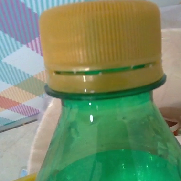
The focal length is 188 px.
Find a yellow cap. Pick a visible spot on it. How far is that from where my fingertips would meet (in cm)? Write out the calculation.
Where the fingertips would meet: pixel (117, 180), depth ≈ 9.3 cm
Yellow cap: pixel (100, 40), depth ≈ 5.9 cm
Forward = object depth - fingertip depth = 5.9 - 9.3 = -3.4 cm
Right of the fingertips ≈ -0.6 cm
Down from the fingertips ≈ -5.7 cm
Distance = sqrt(forward^2 + right^2 + down^2) = sqrt((-3.4)^2 + (-0.6)^2 + (-5.7)^2) = 6.7 cm
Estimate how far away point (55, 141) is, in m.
0.071
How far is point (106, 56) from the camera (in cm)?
6.0
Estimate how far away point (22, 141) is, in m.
0.726
